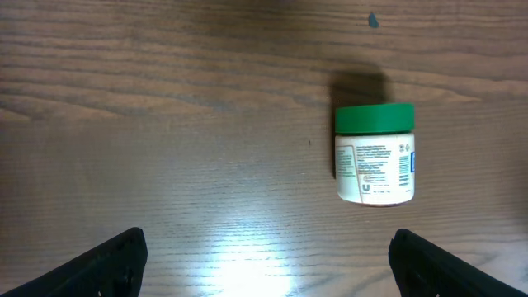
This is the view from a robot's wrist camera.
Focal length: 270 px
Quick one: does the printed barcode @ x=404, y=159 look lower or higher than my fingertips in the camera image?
In the camera image, the printed barcode @ x=404, y=159 appears higher than the fingertips.
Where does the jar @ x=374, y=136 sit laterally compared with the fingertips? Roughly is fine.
About 0.09 metres right.
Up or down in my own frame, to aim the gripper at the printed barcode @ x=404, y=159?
In the gripper's own frame, pointing straight at the printed barcode @ x=404, y=159 requires the gripper to move down.
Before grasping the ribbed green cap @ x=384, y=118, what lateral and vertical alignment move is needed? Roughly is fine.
0.09 metres right and 0.00 metres up, then it's aligned.
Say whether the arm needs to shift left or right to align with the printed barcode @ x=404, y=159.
The answer is right.
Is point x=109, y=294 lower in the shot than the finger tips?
Yes.
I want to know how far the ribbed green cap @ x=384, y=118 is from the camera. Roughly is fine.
That's 0.21 metres.
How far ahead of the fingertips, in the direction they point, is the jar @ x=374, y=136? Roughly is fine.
Approx. 0.12 metres.
